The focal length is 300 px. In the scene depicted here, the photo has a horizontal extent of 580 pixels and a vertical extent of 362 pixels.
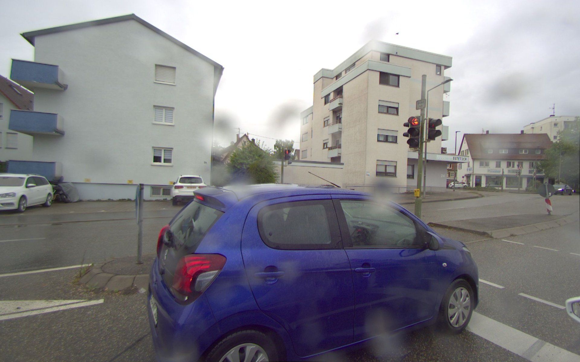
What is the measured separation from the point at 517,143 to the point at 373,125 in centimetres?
5719

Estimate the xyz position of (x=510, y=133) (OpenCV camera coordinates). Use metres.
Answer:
(51.73, -11.38, 70.53)

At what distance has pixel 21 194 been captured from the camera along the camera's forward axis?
11.7 meters

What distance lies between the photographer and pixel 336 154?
35006 millimetres

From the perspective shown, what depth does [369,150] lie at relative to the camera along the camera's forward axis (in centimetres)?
2942

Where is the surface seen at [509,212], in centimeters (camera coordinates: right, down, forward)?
(910, 119, 1248)

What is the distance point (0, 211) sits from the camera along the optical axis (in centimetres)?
1090

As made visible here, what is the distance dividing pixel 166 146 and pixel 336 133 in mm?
21231

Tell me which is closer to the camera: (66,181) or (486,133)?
(66,181)

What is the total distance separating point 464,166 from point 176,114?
2654 inches

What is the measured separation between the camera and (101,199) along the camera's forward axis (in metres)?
18.6

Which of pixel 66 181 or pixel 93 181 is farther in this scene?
pixel 93 181

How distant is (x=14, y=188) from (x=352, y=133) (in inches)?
1053

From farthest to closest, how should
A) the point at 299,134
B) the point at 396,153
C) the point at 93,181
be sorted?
the point at 299,134, the point at 396,153, the point at 93,181

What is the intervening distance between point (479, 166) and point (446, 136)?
1609 inches

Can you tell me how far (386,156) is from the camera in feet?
98.7

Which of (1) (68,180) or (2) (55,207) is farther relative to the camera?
(1) (68,180)

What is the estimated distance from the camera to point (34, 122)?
16.4 m

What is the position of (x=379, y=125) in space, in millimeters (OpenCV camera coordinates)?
(8736, -5561, 29718)

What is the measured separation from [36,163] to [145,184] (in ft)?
18.4

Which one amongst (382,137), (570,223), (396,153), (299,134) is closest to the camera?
(570,223)

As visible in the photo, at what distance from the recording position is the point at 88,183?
18.4 m

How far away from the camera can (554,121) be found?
67681 mm
